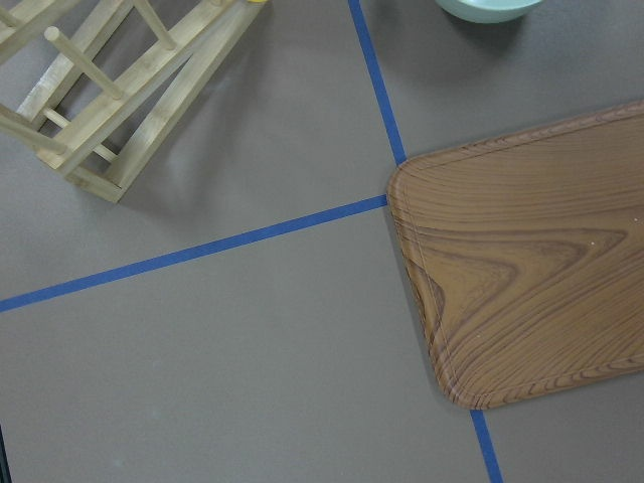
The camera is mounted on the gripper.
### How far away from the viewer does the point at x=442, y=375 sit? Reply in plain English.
The camera depth at the point at x=442, y=375 is 383 mm.

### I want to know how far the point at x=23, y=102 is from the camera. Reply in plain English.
The camera depth at the point at x=23, y=102 is 421 mm.

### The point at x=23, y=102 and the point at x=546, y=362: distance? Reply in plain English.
The estimated distance from the point at x=546, y=362 to the point at x=23, y=102 is 506 mm.

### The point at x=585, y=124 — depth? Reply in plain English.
The distance between the lens and the point at x=585, y=124 is 399 mm.

